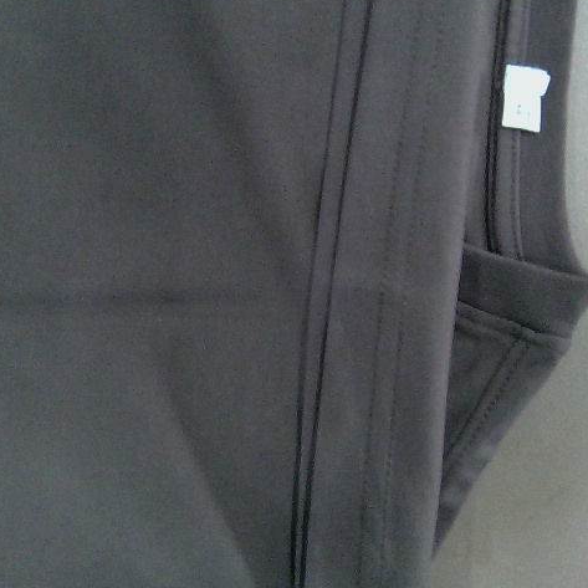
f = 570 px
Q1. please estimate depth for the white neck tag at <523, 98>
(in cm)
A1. around 17.3 centimeters

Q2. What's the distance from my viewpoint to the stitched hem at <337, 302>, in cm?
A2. around 16.9 centimeters

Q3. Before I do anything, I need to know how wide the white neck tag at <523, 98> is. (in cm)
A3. around 1.2 centimeters

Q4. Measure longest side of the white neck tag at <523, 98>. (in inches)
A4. around 0.8 inches

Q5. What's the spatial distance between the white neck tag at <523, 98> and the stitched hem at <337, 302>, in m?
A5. around 0.083 meters

